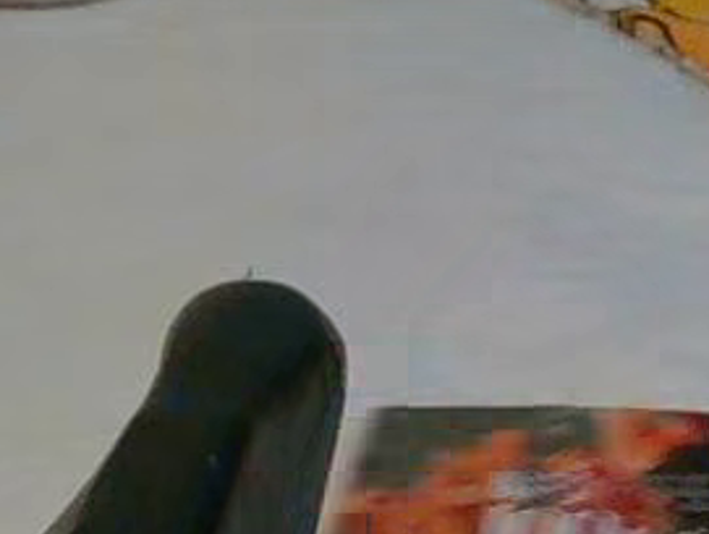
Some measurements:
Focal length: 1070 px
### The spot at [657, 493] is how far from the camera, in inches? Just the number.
14.1

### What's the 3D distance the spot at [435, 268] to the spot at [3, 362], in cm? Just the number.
20.2

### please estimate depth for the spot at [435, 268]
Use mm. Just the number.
536

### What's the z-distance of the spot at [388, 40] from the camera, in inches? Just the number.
33.9

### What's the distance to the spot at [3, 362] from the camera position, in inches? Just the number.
19.7

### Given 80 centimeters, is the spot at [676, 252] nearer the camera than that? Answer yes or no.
yes

